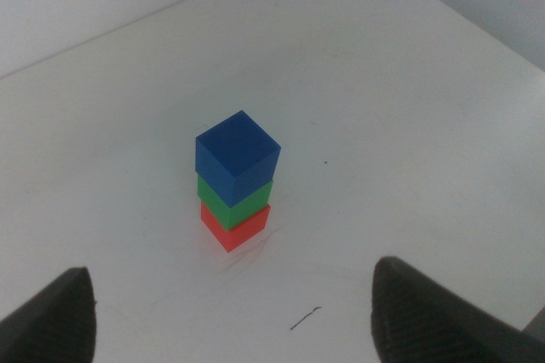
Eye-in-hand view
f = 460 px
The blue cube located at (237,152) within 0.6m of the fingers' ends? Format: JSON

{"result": true}

